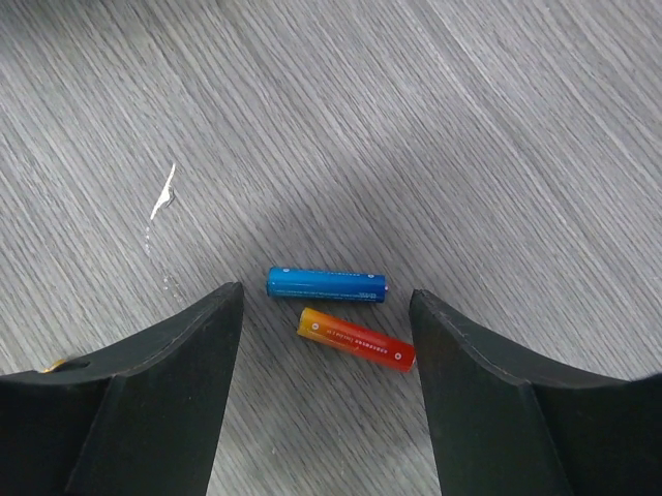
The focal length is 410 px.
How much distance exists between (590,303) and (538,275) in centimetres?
2.2

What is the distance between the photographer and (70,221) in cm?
15.6

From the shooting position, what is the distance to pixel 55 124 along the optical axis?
16.0 centimetres

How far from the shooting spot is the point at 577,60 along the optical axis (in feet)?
0.531

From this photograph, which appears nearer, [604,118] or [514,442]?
[514,442]

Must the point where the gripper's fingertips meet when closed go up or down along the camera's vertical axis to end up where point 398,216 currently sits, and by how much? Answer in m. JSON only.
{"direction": "up", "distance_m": 0.030}

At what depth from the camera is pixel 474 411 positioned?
0.084 m

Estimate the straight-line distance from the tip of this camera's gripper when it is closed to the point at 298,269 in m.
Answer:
0.015

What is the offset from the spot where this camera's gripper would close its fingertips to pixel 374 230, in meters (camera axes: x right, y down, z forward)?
(0.019, -0.024, 0.006)

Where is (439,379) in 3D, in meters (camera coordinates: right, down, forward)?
(0.029, 0.036, 0.109)

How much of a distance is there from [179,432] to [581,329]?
143 millimetres

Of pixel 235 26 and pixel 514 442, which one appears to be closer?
pixel 514 442

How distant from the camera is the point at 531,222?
156 millimetres

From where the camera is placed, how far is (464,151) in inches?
6.23

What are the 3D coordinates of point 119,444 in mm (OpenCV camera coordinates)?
(-34, 32, 65)

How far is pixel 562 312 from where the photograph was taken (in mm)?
152

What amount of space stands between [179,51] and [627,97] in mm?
181

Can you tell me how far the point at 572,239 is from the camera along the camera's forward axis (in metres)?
0.155

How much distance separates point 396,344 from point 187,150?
10.9 centimetres

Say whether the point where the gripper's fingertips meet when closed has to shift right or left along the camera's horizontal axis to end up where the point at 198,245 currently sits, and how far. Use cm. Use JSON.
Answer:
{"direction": "left", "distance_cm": 4.9}

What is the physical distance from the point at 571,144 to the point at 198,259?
0.501 ft

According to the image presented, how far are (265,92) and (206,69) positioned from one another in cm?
2.6

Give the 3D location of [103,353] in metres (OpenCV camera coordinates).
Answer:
(-0.047, 0.022, 0.083)

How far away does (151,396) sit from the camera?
7.5 centimetres

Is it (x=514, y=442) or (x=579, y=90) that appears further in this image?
(x=579, y=90)
